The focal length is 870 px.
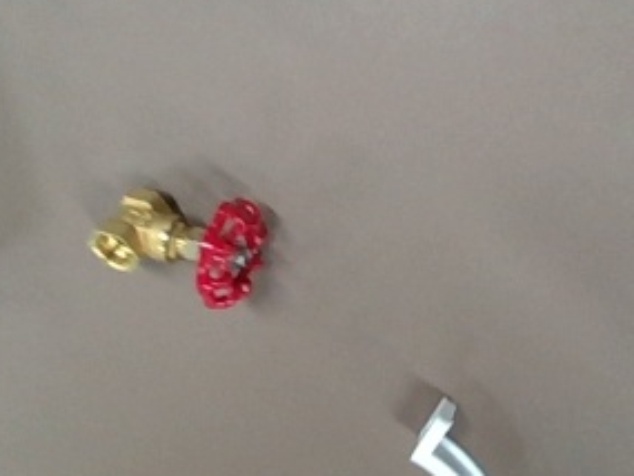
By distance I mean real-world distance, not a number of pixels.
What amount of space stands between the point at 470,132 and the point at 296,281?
11.2 cm

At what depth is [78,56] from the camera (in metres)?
0.428

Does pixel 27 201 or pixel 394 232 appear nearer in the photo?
pixel 394 232

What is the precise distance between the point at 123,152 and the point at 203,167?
42 millimetres

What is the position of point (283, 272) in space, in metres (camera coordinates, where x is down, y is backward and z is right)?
(0.017, -0.427, -0.015)

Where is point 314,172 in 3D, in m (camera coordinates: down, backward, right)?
(-0.031, -0.411, 0.000)

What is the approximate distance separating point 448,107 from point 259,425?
19.0 centimetres

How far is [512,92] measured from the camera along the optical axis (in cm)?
37.8

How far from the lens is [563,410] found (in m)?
0.406

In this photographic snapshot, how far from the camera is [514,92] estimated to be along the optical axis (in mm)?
378

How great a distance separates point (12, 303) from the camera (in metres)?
0.470

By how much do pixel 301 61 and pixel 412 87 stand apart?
0.053 metres

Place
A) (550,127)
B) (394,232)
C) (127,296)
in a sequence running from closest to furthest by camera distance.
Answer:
(550,127) → (394,232) → (127,296)

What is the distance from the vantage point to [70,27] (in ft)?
1.395

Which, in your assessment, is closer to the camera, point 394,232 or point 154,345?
point 394,232

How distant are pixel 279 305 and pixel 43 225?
12.9 centimetres

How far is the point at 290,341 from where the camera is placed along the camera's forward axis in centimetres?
43.5

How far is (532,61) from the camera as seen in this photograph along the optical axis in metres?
0.373

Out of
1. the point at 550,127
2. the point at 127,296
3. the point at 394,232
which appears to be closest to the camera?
the point at 550,127

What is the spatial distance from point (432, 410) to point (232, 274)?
0.395 feet

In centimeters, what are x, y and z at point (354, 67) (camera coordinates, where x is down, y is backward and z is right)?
(-7.8, -39.4, 1.8)

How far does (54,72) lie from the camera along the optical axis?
0.433 m
